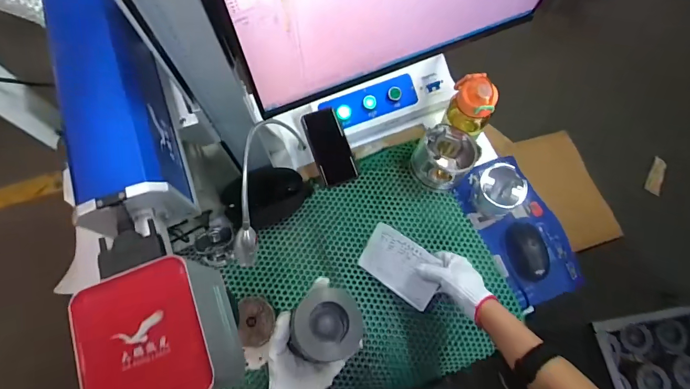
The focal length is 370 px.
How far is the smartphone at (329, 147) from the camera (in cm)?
79.4
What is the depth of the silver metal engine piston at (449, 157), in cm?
75.7
